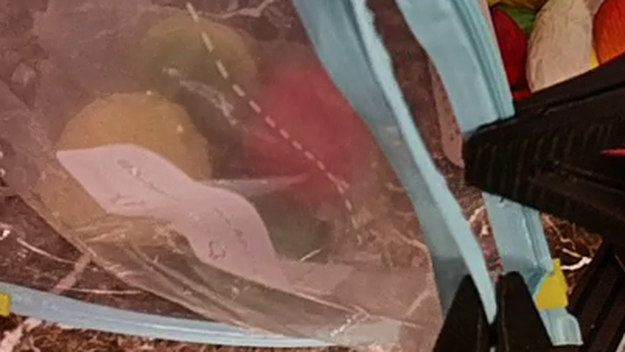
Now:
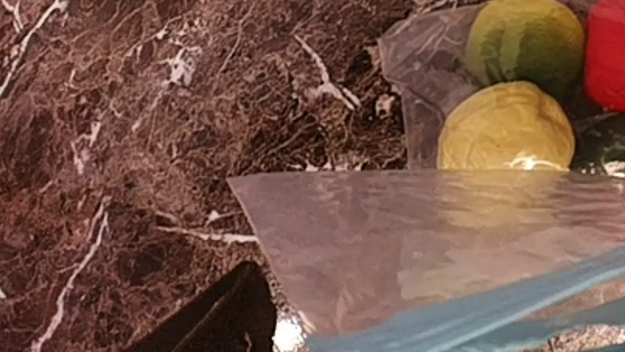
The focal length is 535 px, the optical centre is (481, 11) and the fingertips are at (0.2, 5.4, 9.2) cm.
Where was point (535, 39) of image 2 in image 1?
[209, 64]
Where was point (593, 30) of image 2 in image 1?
[268, 87]
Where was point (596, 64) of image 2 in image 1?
[259, 124]
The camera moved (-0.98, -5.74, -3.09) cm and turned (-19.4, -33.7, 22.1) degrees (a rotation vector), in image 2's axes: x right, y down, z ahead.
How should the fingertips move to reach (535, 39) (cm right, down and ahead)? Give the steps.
Match in image 1: (209, 64)
Lens distortion: too large to triangulate
Estimated depth ≈ 29.8 cm
Right of the camera = (x - centre x) · depth / focal length = (535 - 481) · 29.8 / 535 = 3.0 cm
Down from the camera = (y - centre y) · depth / focal length = (39 - 11) · 29.8 / 535 = 1.6 cm
From the fingertips = (right, down, depth) - fingertips = (3.0, 1.6, 29.8) - (0.2, 5.4, 9.2) = (2.8, -3.8, 20.6) cm
Between the fingers? no
